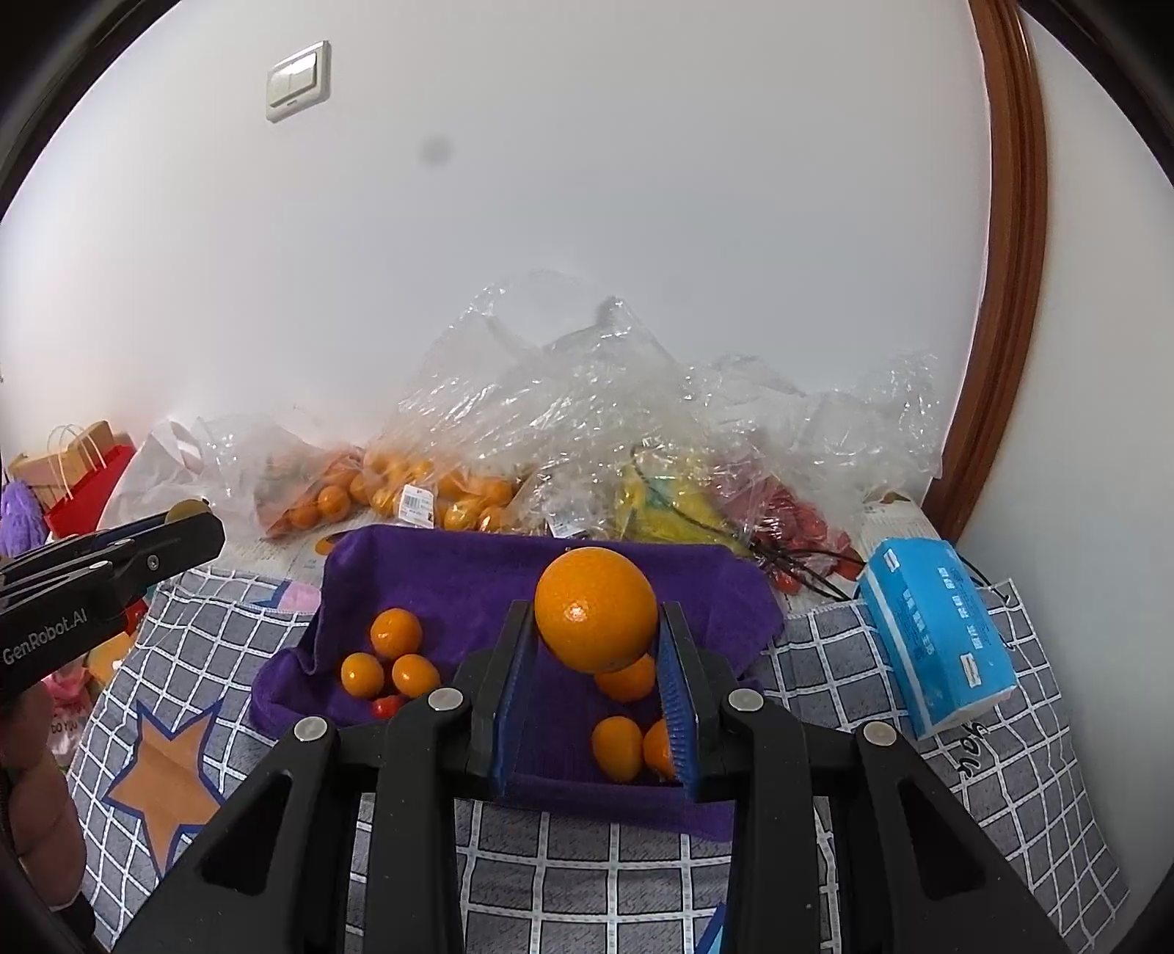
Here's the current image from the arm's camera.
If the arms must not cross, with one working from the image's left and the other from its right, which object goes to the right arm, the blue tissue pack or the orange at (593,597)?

the blue tissue pack

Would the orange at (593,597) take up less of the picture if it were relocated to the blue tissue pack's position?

yes

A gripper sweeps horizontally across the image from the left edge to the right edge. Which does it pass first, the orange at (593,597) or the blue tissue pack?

the orange

